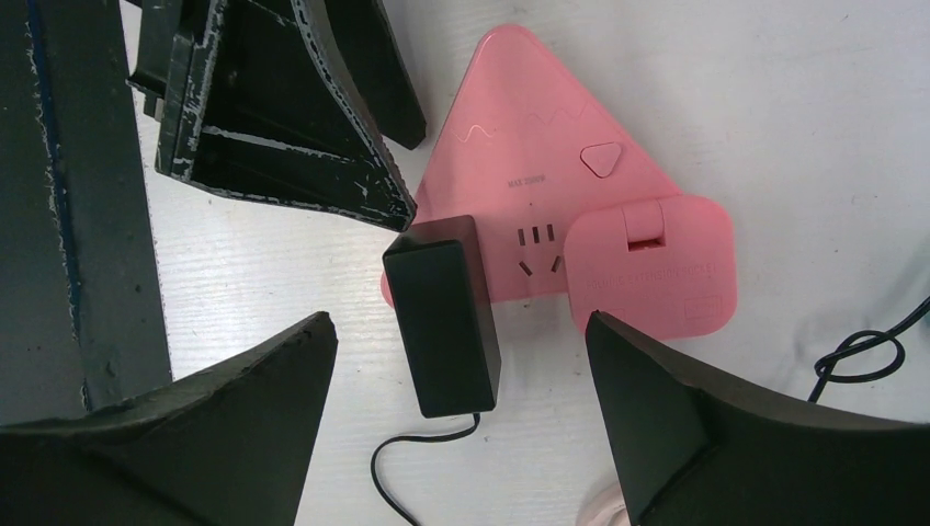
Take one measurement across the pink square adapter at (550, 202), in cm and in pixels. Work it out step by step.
True size ~ 13.8 cm
Edge pixels: (450, 111), (695, 335)
Apparent size = sqrt((695 - 450)**2 + (335 - 111)**2) = 332 px
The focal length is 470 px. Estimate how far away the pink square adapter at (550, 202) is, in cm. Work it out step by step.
Distance from the camera = focal length * true size / apparent size = 470 * 13.8 / 332 = 19.5 cm
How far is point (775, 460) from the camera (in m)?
0.060
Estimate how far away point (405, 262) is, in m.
0.173
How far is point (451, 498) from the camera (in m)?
0.258
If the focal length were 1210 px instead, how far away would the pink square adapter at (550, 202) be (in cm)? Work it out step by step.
Distance from the camera = focal length * true size / apparent size = 1210 * 13.8 / 332 = 50.3 cm
